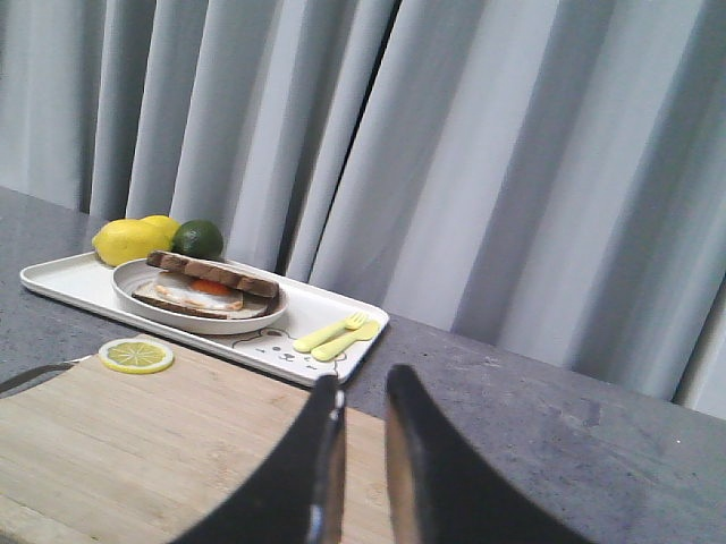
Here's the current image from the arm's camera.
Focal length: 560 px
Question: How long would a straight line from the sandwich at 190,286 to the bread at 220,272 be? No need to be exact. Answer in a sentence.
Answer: Measured in 3D, the distance from the sandwich at 190,286 to the bread at 220,272 is 4 centimetres.

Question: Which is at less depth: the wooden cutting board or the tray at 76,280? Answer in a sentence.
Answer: In this photo, of the wooden cutting board and the tray at 76,280, the one closer to the camera is the wooden cutting board.

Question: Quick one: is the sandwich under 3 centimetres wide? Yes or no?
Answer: No

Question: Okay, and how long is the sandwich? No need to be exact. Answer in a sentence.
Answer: At full length, the sandwich measures close to 14 centimetres.

